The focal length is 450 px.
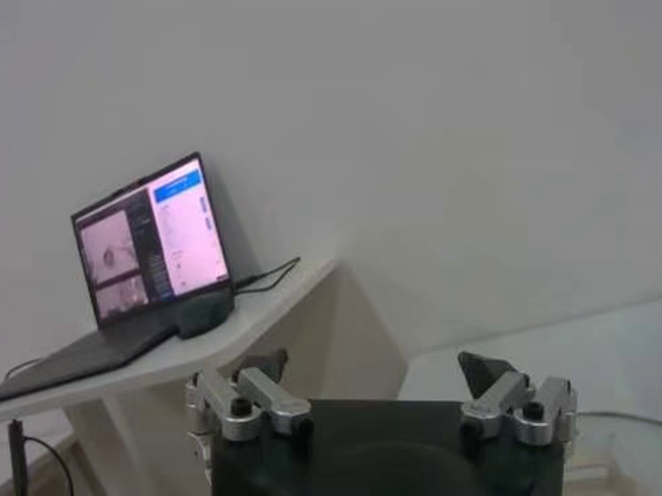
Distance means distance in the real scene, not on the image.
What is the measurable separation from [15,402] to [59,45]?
2.092ft

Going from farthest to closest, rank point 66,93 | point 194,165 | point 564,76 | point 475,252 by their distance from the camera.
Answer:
1. point 66,93
2. point 194,165
3. point 475,252
4. point 564,76

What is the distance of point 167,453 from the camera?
1046mm

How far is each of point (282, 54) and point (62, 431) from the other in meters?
1.046

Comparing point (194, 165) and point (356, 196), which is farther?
point (194, 165)

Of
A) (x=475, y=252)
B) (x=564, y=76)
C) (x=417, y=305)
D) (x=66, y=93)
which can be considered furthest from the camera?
(x=66, y=93)

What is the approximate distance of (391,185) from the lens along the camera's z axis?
0.692m

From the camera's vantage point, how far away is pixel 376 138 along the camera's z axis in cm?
68.2

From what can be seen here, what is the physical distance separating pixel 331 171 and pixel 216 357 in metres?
0.377

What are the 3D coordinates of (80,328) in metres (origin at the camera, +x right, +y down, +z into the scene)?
(-0.562, 0.180, 1.026)

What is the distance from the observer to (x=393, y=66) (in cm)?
64.5

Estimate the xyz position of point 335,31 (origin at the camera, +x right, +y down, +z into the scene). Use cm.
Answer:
(0.7, -32.3, 66.3)

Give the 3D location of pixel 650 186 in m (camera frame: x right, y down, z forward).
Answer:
(0.423, -0.081, 0.558)

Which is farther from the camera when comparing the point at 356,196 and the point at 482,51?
the point at 356,196

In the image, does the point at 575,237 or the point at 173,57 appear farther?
the point at 173,57

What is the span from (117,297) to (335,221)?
47.4 cm

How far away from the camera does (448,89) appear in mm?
624

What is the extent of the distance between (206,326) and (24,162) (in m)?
0.694

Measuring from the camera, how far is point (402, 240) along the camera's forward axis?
0.708 m

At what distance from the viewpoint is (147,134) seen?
0.838 m

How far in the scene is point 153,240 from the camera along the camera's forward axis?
2.779 feet

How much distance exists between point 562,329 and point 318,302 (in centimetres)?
39.8

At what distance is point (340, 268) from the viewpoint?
0.763 metres
